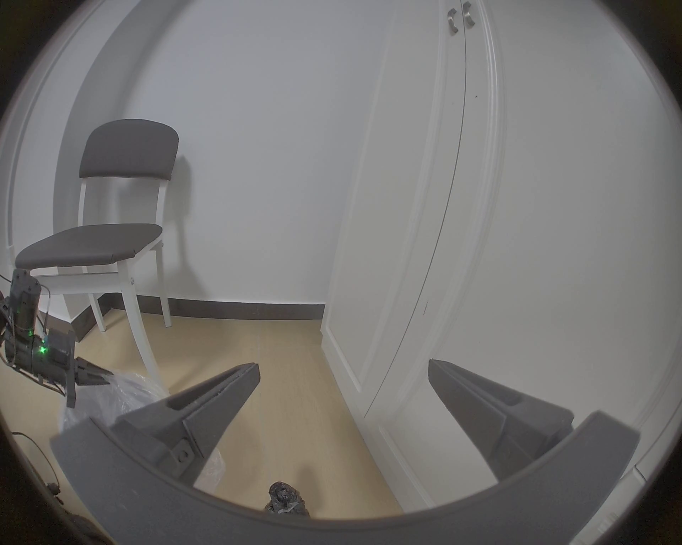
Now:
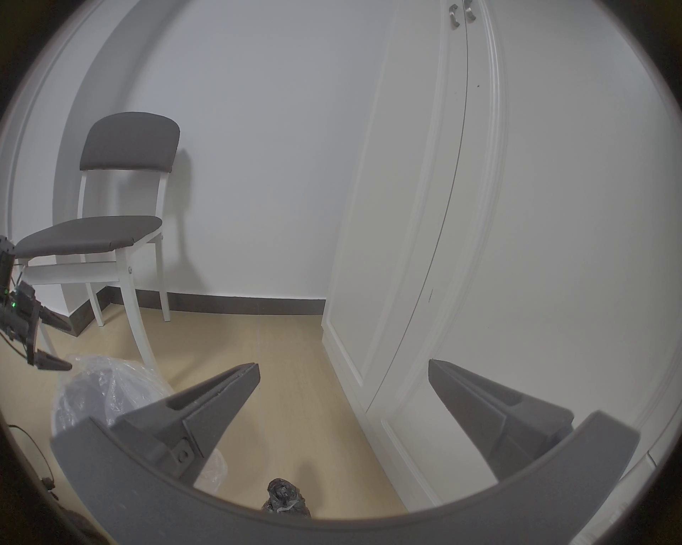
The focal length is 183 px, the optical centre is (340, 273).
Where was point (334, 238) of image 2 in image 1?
[333, 243]
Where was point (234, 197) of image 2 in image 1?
[233, 204]
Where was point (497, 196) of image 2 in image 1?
[491, 211]
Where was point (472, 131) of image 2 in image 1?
[469, 143]
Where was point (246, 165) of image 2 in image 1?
[245, 172]
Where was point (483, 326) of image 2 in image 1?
[475, 339]
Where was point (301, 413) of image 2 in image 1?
[301, 418]
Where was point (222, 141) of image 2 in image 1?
[221, 148]
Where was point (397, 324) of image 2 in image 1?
[394, 333]
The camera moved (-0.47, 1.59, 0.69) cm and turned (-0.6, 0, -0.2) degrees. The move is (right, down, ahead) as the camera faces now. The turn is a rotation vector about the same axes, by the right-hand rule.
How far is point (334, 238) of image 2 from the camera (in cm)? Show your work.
In image 1: (333, 243)
Lens distortion: small
Corrected for the turn = (333, 243) rotated by (0.6, 0, 0.2) degrees = (333, 241)
Parallax in y = 241 - 238 = 3 px, too small to triangulate
Estimated depth ~ 83.7 cm
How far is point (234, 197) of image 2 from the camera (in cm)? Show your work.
In image 1: (233, 204)
Lens distortion: too large to triangulate
Estimated depth ~ 62.1 cm
